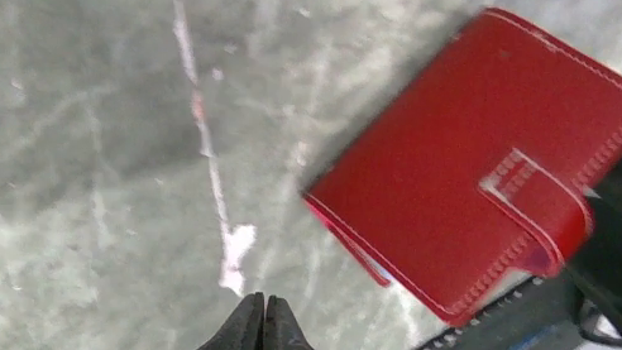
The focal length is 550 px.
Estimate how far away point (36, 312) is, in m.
0.179
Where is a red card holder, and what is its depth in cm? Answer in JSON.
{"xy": [451, 204], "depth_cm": 19.3}
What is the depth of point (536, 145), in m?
0.190
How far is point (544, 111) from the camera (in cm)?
19.2
